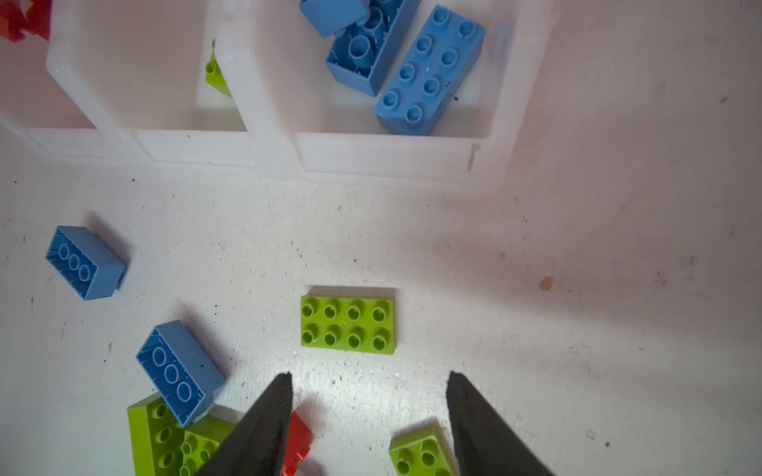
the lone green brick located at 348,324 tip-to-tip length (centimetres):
6
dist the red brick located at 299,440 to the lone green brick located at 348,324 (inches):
3
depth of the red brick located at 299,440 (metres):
0.18
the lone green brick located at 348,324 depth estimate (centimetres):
17
